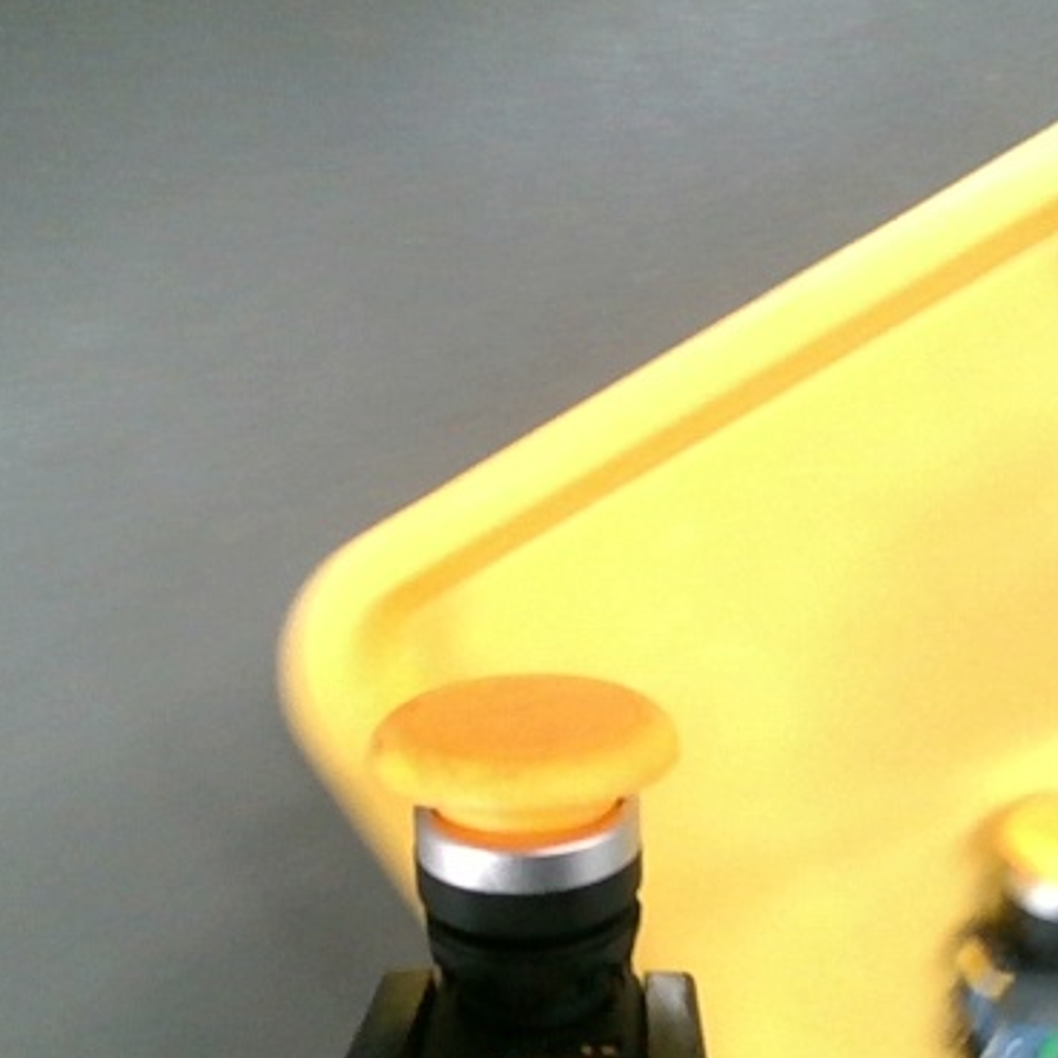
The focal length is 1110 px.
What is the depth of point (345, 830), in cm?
30.3
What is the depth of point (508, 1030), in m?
0.146
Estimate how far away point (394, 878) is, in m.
0.307
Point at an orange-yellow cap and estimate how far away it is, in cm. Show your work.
Location: (511, 755)
Endpoints: (371, 755), (675, 755)
Size in the image = 675 − 371 = 304 px
Actual size ≈ 3.9 cm
Distance = focal length × actual size / size in the image = 1110 × 3.9 / 304 = 14.2 cm
